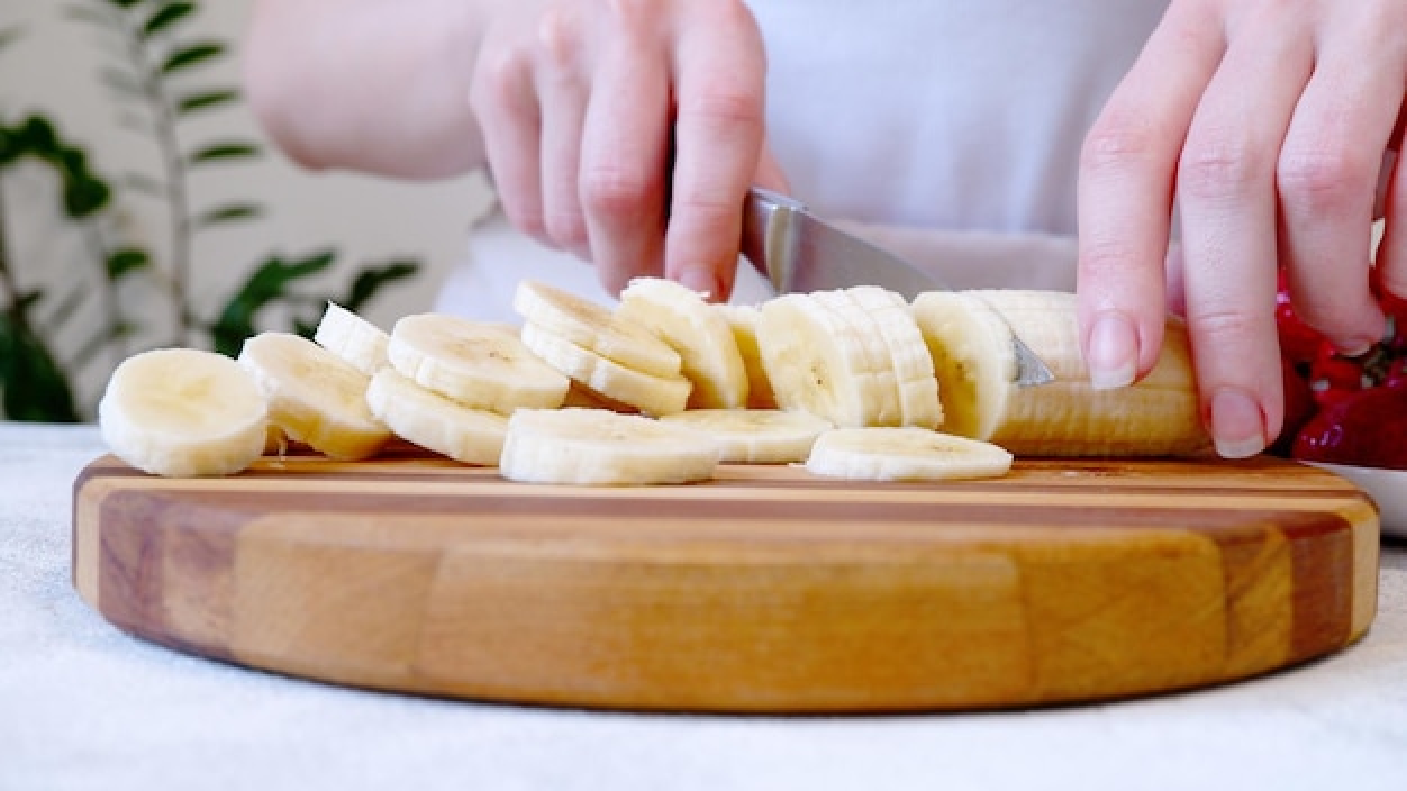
Operator: The banana at (1057, 401) from the knife at (839, 261), distance, in cm?
Robot: 7.6
Operator: How far does the camera sit from the knife, in cm?
Robot: 53.2
Operator: point (572, 32) further from lens than point (1403, 201)
Reply YES or NO.
Robot: YES
Operator: Depth reading at the banana at (1057, 401), in cm?
Robot: 47.3
